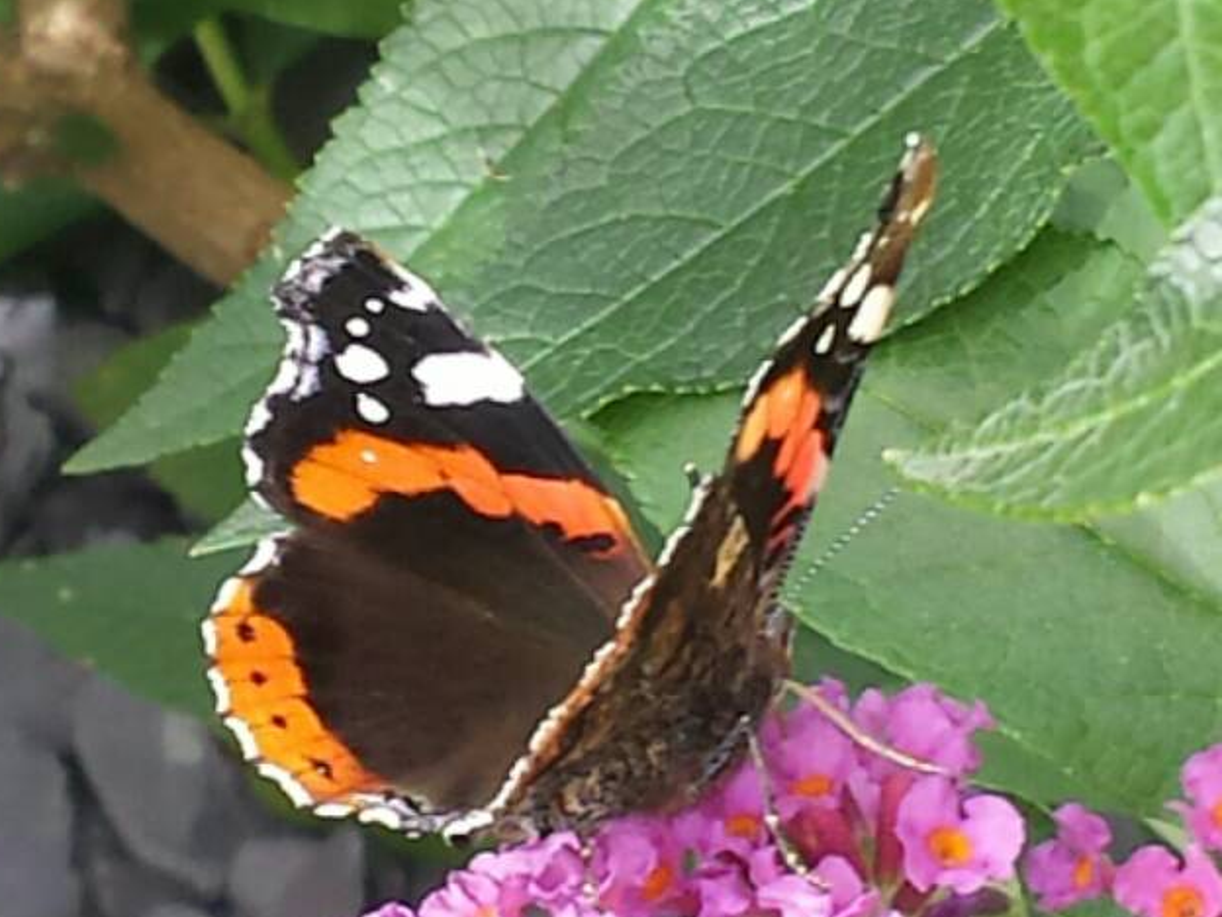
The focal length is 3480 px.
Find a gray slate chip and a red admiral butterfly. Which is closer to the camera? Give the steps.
Gray slate chip: pixel (161, 784), depth ≈ 33.9 cm
Red admiral butterfly: pixel (510, 561), depth ≈ 19.3 cm
Compare the depths: 19.3 < 33.9
Answer: red admiral butterfly
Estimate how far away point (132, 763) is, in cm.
34.1
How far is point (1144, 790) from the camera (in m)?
0.189
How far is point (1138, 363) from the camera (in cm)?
14.0
